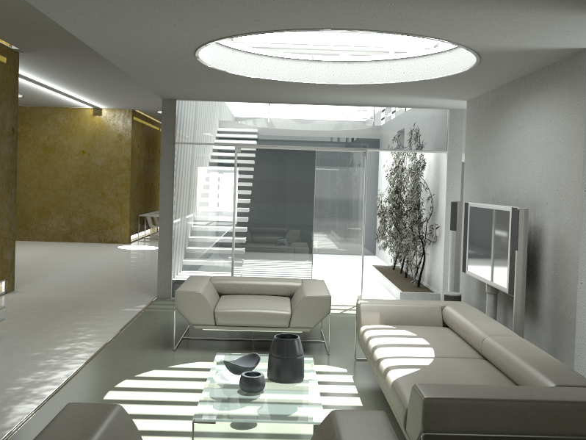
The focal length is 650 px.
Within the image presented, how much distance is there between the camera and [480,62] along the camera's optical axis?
18.2 feet

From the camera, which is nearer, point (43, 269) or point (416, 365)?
point (416, 365)

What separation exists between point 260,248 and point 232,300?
91.9 inches

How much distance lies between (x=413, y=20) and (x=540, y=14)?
2.55 ft

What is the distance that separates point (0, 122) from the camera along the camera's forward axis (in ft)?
27.6

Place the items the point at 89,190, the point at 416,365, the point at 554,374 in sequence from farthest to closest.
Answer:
the point at 89,190, the point at 416,365, the point at 554,374

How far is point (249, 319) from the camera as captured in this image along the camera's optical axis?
6.14 m

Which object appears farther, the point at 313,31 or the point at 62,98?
the point at 62,98

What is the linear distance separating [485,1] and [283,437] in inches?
115

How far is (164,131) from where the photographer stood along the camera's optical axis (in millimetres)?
8772

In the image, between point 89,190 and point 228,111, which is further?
point 89,190

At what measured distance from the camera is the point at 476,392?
132 inches

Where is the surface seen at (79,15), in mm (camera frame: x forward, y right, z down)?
(4357, -1443, -1381)

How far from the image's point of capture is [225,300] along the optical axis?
21.4ft

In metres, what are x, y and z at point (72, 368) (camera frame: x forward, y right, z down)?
(5.51, -1.86, 1.25)

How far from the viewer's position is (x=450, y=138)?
8856 millimetres

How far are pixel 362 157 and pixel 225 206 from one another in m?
1.97

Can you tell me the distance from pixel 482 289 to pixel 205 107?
14.0ft

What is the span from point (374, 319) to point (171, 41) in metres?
2.89

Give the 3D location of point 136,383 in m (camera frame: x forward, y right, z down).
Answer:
(5.16, -1.23, 1.29)

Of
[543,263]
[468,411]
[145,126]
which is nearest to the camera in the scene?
[468,411]

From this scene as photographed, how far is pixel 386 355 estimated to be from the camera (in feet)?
15.4

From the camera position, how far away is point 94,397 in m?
4.82
